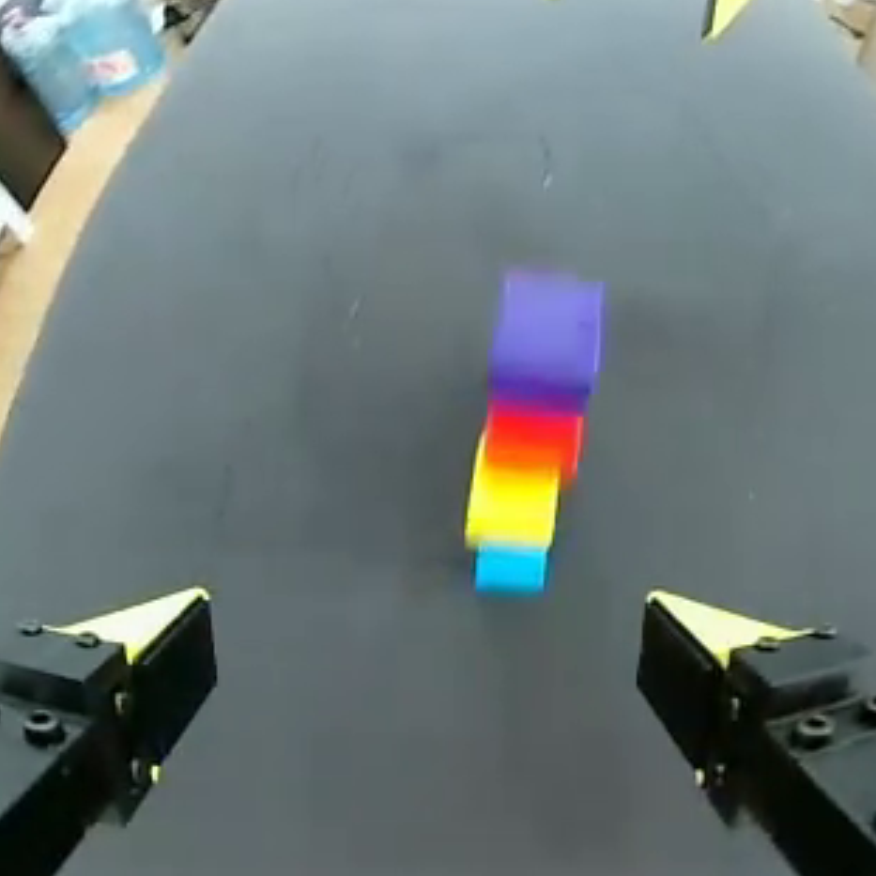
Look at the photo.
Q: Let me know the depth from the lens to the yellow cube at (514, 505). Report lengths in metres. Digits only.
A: 0.205
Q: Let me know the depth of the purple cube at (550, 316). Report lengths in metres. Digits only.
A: 0.199
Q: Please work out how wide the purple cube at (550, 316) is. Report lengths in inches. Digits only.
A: 1.3
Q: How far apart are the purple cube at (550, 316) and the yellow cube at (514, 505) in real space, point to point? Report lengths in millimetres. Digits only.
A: 67
